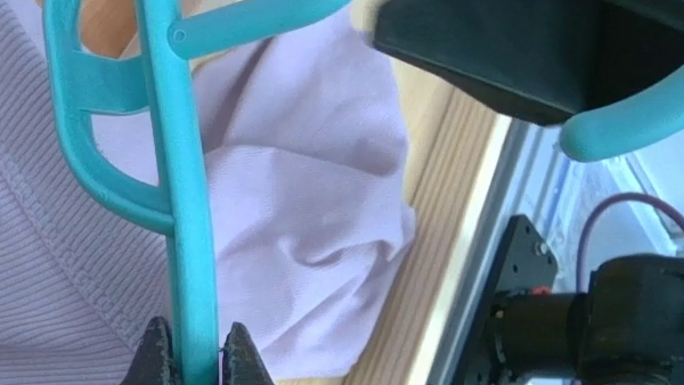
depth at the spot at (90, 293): 161 millimetres
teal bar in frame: yes
